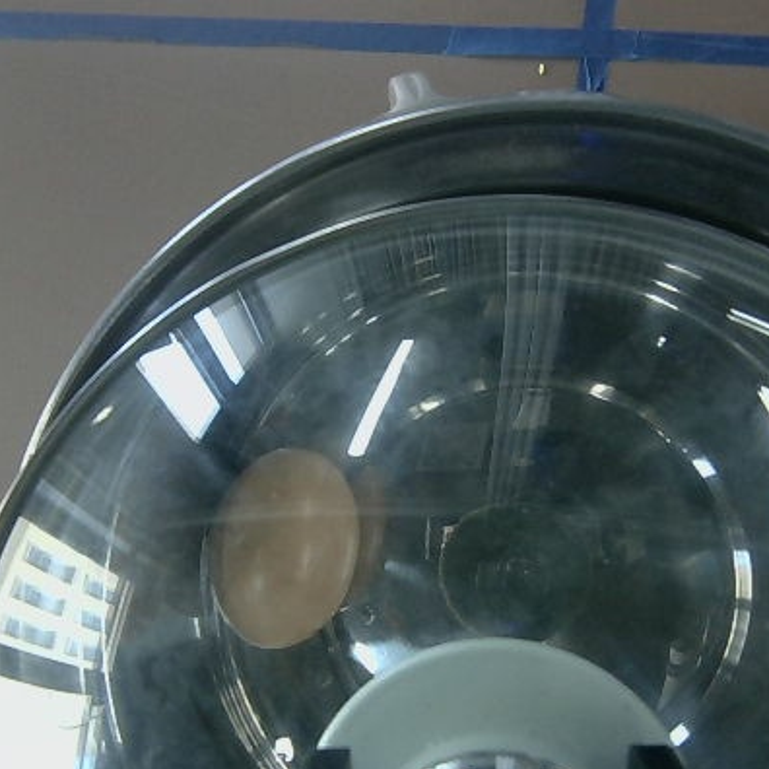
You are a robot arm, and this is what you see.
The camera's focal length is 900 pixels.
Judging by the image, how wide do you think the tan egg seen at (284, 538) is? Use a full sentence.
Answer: The tan egg seen at (284, 538) measures 1.8 inches across.
